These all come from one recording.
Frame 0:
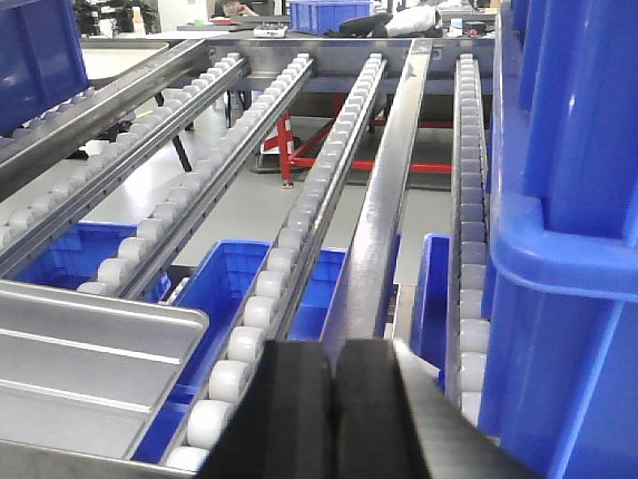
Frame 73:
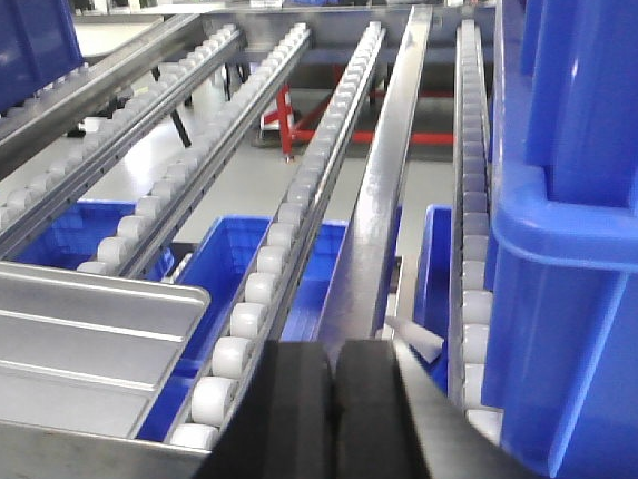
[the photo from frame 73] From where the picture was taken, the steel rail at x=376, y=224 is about 18.4 in away.
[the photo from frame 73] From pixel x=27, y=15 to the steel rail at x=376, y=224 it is 24.4 in.
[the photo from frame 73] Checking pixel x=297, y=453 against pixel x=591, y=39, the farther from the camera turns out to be pixel x=591, y=39.
